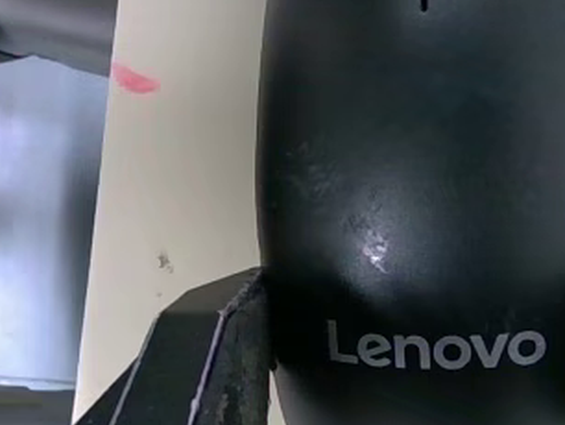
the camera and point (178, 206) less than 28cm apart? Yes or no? yes
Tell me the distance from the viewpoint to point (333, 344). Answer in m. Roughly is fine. roughly 0.09m
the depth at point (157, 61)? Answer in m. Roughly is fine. roughly 0.15m
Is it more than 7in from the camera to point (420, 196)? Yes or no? no
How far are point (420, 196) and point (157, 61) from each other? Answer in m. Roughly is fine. roughly 0.08m
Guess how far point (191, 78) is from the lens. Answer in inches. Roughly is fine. roughly 6in
